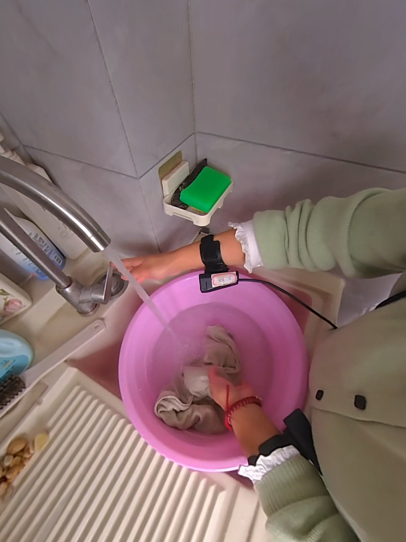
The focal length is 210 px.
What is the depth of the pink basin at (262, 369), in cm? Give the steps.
Edges: (198, 271), (198, 471)
True size ~ 41.3 cm
Size in pixels = 471 - 271 = 200 px
Depth = focal length * true size / size in pixels = 210 * 41.3 / 200 = 43.4 cm
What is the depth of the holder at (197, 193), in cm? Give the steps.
Edges: (206, 160), (167, 214)
True size ~ 12.3 cm
Size in pixels = sqrt((206 - 167)**2 + (214 - 160)**2) = 67 px
Depth = focal length * true size / size in pixels = 210 * 12.3 / 67 = 38.6 cm
